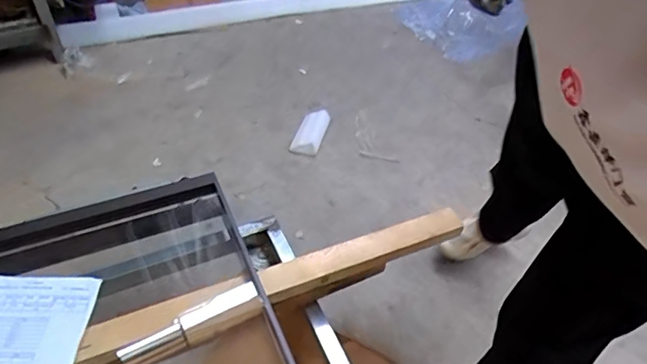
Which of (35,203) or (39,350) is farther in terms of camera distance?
(35,203)

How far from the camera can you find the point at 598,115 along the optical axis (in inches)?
10.34

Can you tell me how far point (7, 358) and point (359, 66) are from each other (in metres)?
1.618

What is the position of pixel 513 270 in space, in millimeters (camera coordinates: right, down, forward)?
(519, 241, 1351)

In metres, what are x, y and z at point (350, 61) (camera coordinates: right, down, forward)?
(0.113, -0.510, 2.090)

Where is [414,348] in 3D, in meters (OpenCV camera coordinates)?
(0.219, 0.402, 1.194)

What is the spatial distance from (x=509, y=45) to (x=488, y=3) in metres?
1.543

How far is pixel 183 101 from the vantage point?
179.8 centimetres

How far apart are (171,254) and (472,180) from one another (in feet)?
3.230

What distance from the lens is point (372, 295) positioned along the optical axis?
4.167 ft

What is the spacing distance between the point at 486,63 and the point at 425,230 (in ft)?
4.172

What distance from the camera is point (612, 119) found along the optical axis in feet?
0.832

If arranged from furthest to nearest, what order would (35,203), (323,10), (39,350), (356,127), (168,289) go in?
(323,10)
(356,127)
(35,203)
(168,289)
(39,350)

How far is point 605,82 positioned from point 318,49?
6.458 ft

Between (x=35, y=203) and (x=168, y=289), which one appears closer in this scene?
(x=168, y=289)

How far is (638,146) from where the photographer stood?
24.2cm

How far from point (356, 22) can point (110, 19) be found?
1066mm

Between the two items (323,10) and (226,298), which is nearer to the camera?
(226,298)

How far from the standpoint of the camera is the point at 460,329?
1228 mm

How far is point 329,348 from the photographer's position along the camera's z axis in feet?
3.372

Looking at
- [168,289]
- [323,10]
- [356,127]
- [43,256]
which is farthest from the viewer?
[323,10]

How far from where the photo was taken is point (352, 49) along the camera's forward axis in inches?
84.75

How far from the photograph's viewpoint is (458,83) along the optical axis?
200.8 centimetres
